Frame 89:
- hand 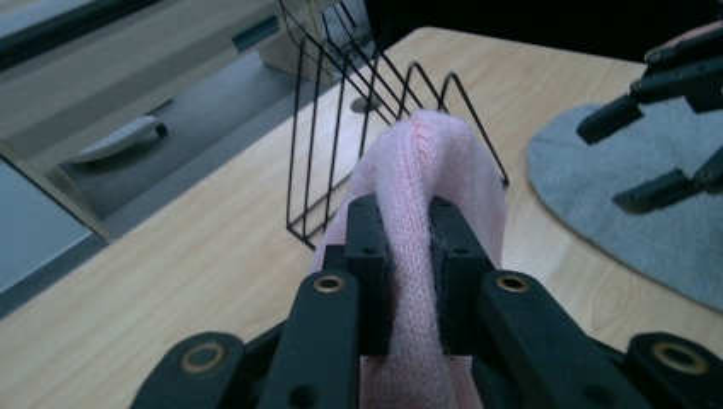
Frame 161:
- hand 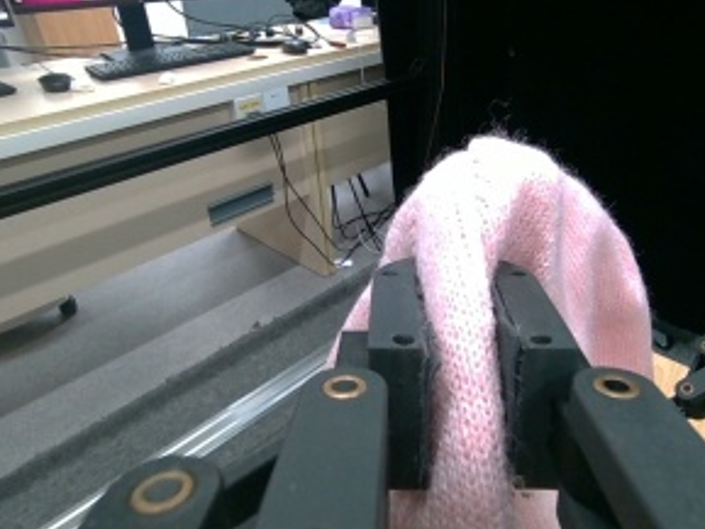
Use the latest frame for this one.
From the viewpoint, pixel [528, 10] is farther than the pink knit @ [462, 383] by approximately 1.14 m.
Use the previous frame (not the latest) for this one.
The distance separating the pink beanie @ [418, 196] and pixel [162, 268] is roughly 0.41 m.
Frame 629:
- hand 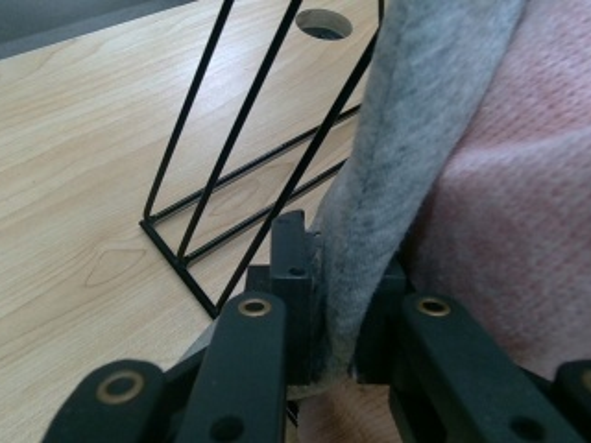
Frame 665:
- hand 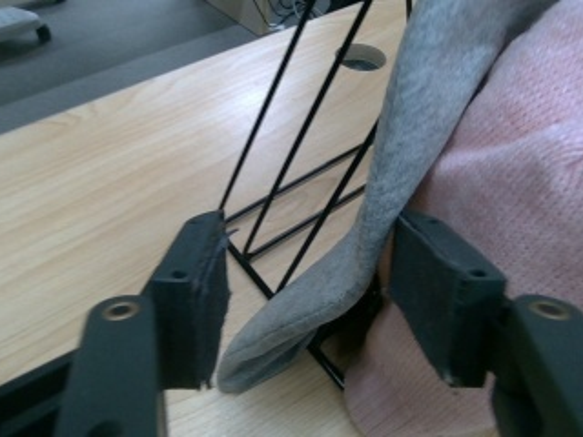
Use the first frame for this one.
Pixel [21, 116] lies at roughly 1.06 m from the camera.
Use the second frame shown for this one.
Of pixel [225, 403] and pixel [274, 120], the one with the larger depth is pixel [225, 403].
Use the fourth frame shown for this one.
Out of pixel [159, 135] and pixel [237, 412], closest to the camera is pixel [237, 412].
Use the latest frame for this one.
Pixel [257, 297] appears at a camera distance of 0.22 m.
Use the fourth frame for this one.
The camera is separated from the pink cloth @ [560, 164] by 0.08 m.
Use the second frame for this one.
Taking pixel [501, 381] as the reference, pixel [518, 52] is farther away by 1.21 m.
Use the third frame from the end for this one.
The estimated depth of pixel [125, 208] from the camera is 1.33 m.
